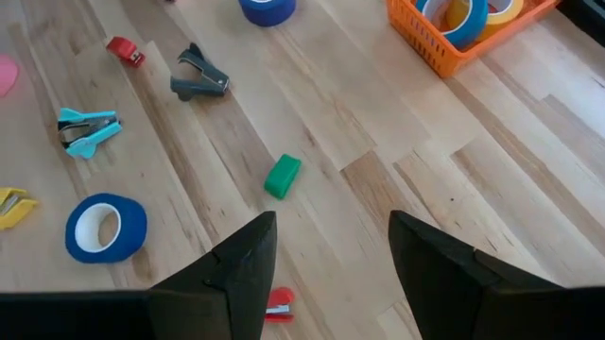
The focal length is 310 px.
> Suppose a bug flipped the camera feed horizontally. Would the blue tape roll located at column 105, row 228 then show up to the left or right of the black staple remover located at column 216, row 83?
Right.
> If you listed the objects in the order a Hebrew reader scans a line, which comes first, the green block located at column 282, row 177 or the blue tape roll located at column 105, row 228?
The green block.
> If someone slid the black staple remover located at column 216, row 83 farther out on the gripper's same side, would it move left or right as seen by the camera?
Left.
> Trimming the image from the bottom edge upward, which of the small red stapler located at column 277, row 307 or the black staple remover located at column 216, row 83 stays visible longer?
The black staple remover.
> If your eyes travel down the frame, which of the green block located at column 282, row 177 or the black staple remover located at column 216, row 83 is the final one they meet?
The green block.
